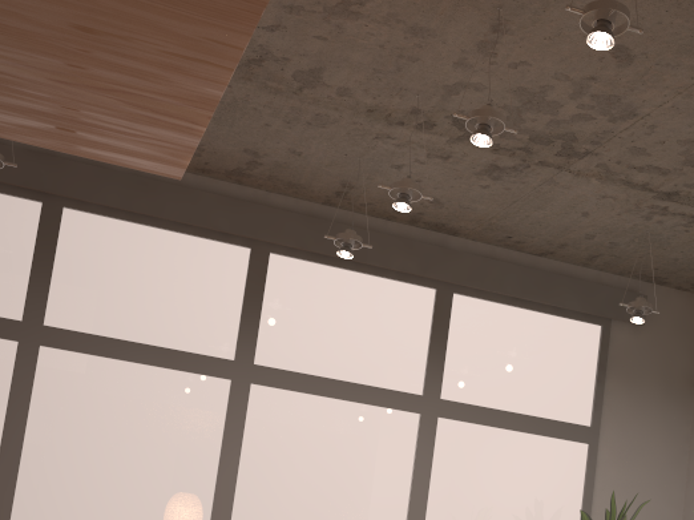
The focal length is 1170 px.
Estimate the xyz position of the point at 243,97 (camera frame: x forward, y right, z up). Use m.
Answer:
(5.14, -0.42, 0.66)

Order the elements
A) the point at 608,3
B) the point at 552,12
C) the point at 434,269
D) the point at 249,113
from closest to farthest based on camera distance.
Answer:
the point at 608,3, the point at 552,12, the point at 249,113, the point at 434,269

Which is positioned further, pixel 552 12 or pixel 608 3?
pixel 552 12

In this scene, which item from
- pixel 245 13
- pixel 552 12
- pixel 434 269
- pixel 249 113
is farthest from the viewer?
pixel 434 269

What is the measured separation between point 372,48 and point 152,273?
2.02 m

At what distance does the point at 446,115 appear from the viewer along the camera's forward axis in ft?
16.3

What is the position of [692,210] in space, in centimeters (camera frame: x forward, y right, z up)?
(557, 164, 24)

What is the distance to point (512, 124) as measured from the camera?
4.94 meters

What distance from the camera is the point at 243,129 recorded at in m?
5.49

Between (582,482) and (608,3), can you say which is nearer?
(608,3)

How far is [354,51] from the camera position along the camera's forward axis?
179 inches

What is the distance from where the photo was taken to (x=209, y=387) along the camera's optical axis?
595 centimetres

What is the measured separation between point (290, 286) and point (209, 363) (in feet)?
1.94

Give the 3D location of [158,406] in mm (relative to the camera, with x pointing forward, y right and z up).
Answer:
(5860, -926, -722)

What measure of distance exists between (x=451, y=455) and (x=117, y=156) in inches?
123

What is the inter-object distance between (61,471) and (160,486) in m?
0.46

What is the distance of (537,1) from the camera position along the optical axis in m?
3.98

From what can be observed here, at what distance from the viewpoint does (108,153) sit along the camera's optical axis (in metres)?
3.66

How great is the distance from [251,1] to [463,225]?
3817 mm

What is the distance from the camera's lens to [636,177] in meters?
5.28

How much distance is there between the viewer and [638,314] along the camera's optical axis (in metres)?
5.78

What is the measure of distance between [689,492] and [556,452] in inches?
33.8

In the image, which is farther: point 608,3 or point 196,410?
point 196,410
